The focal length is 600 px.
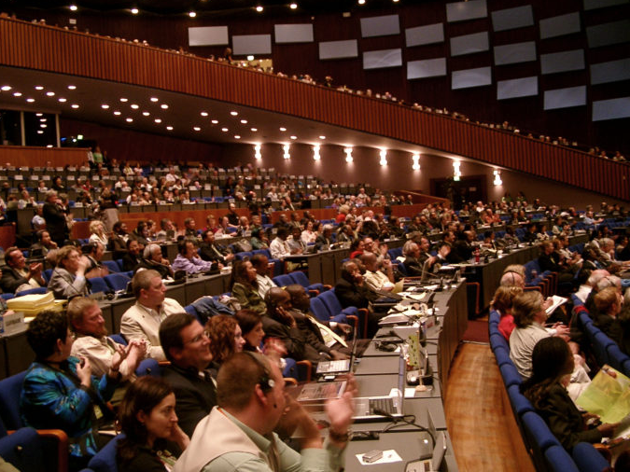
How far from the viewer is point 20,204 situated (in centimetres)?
1066

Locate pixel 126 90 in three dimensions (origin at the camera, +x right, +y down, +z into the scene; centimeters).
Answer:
(-514, -396, 1631)

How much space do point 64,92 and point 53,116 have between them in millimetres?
2988

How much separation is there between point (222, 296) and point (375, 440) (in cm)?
294

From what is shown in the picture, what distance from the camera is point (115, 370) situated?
283 cm

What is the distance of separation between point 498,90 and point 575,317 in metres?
17.1

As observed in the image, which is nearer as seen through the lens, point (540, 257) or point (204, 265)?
point (204, 265)

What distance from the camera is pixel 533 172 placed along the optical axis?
19.0 m

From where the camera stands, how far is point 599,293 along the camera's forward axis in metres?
4.78

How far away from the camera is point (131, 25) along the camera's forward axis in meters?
21.6

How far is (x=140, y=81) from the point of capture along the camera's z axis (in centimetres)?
1564

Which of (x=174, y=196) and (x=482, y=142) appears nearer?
(x=174, y=196)

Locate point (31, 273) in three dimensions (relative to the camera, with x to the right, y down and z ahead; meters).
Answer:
(-2.68, 0.36, 5.64)

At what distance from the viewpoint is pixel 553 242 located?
9.57m

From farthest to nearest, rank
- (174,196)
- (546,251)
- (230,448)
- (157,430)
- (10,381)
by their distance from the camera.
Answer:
(174,196), (546,251), (10,381), (157,430), (230,448)

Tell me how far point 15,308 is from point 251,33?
64.8ft

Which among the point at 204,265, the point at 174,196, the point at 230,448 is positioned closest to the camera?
the point at 230,448

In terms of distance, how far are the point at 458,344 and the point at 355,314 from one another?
2023mm

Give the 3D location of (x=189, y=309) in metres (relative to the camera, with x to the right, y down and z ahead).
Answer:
(-0.98, 0.57, 4.67)

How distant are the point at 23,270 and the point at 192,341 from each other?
4.52m

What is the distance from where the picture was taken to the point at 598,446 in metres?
2.90

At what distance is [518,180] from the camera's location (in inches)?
788

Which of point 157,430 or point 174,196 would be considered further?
point 174,196
